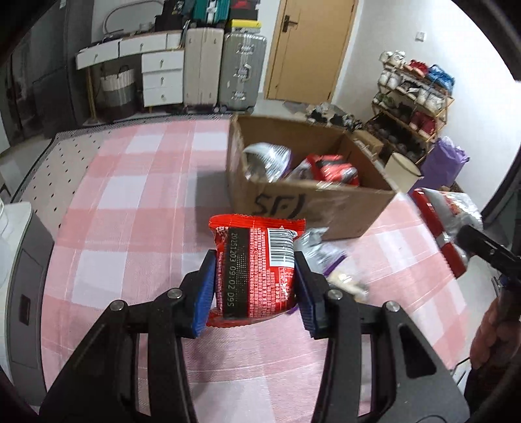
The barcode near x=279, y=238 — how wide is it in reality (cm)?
1.5 centimetres
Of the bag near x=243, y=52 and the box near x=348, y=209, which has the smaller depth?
the box
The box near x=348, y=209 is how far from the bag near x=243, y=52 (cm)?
165.8 centimetres
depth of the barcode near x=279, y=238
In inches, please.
4.6 inches
